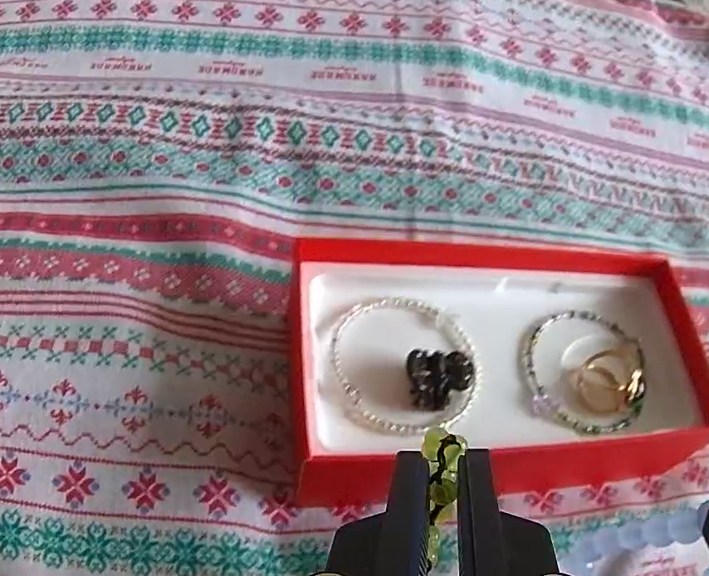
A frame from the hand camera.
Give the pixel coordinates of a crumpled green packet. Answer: Not found
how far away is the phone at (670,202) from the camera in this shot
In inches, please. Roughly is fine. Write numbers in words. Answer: Not found
How far from the camera would you say pixel (511,511) is, in inches? Roughly is fine. Write numbers in words. Answer: Ten inches
How long would a straight line from the red box at (509,469) to pixel (489,296) be, in inches? Roughly is fine. Write numbers in words. Answer: Three inches
how far away is pixel (324,21) from the camera in this shot
In inches, please. Roughly is fine. Write numbers in words. Answer: Sixteen inches
